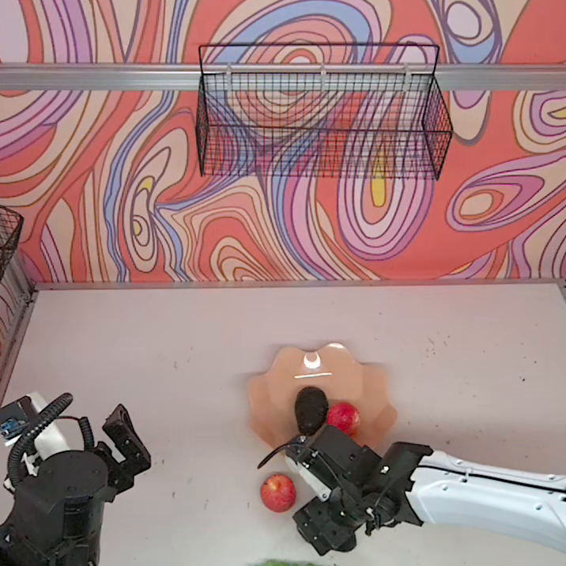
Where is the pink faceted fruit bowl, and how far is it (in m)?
(272, 391), 1.021 m
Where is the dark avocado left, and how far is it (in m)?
(311, 405), 0.987 m
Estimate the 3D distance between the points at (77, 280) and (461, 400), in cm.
83.5
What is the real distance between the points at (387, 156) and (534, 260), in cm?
44.0
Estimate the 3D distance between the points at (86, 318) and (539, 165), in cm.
96.4
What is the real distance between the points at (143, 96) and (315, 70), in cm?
29.0
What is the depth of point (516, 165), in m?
1.063
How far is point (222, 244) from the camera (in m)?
1.204
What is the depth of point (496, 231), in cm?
118.6
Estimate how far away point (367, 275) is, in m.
1.274
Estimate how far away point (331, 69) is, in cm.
91.3
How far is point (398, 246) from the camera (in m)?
1.218
